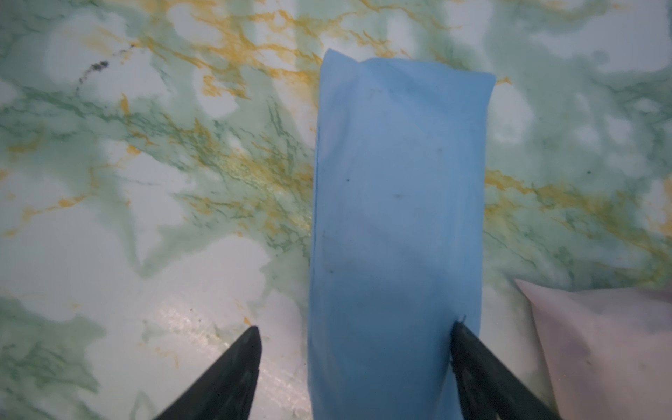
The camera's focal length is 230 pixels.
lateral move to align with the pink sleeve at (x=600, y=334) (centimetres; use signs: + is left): -10.3
